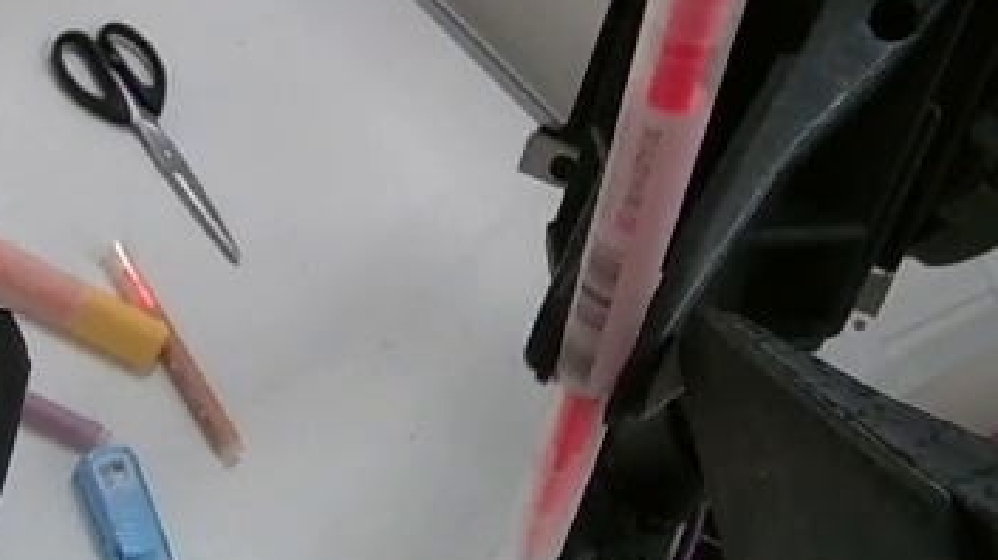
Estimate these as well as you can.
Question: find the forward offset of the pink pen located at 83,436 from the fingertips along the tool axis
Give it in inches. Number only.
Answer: 5.7

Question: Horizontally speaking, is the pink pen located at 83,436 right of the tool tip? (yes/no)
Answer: No

